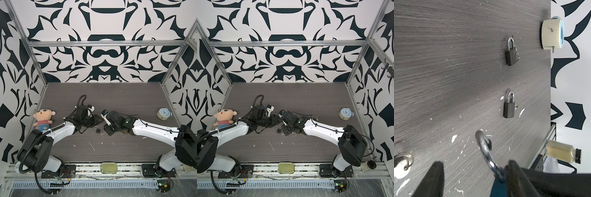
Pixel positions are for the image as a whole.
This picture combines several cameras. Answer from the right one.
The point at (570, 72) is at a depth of 0.67 meters.
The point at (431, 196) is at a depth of 0.07 meters.
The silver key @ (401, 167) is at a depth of 0.16 meters.
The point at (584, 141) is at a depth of 0.72 meters.
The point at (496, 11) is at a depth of 0.28 meters.
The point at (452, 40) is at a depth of 0.20 meters.
